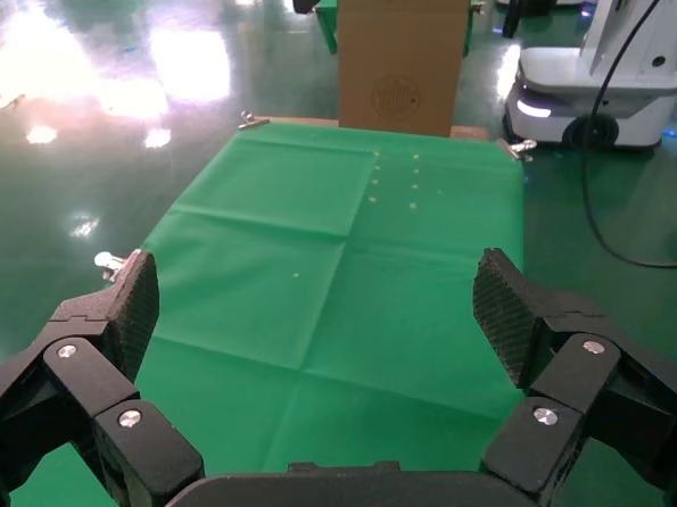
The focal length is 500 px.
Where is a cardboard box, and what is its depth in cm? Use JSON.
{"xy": [401, 23], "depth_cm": 143.7}
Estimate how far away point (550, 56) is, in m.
2.143
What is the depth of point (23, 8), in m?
3.852
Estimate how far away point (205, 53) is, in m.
3.087
